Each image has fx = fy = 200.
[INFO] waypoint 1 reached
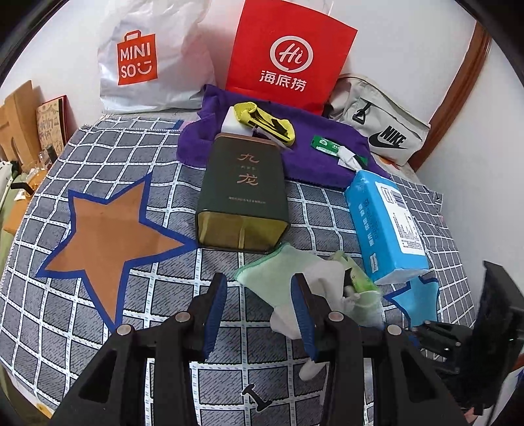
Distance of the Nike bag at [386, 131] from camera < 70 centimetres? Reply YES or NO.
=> YES
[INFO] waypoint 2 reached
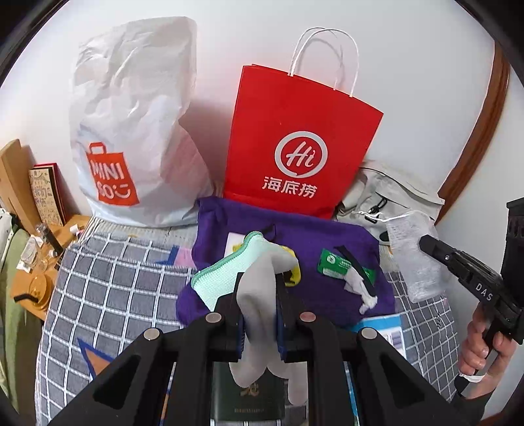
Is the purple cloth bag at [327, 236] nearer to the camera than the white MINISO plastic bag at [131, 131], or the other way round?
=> the white MINISO plastic bag
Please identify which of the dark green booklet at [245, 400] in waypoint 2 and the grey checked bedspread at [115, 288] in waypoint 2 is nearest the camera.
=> the dark green booklet
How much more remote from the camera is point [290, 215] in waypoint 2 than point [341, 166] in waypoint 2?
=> around 6.9 centimetres
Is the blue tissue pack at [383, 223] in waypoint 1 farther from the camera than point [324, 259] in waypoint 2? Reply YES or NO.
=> NO
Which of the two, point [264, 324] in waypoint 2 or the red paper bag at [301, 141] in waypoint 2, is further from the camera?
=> the red paper bag at [301, 141] in waypoint 2
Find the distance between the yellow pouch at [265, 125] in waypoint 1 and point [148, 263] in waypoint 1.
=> around 24.7 centimetres
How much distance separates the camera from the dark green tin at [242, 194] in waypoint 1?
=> around 16.6 centimetres
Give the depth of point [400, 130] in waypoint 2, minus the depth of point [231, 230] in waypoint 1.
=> 19.0 centimetres
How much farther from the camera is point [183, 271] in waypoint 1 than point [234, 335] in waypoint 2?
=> 11.1 centimetres
